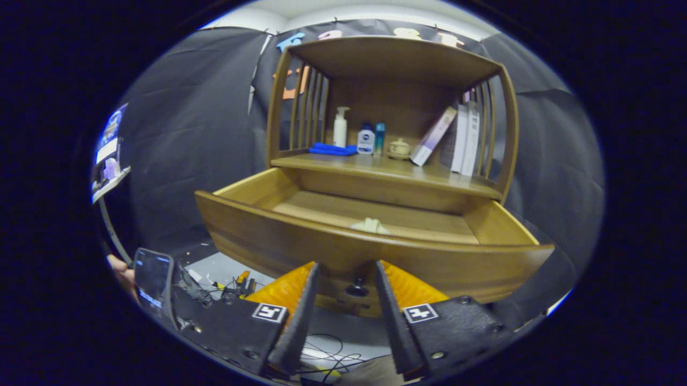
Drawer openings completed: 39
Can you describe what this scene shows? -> A gripper with two orange and black jaws faces a wooden cabinet with its drawer pulled open. The shelf above holds bottles, a small lidded pot, something flat and blue, and some leaning books or boxes. Dark fabric hangs around the area, and a hand holds a phone at the left.
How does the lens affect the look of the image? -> It is a fisheye view, with curved lines and black around the edges.
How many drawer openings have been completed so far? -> So far, 39 drawer openings have been completed.
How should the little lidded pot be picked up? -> Gently, keeping it upright so the lid stays on.
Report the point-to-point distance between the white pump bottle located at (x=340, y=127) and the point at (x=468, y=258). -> Somewhere around 0.581 m.
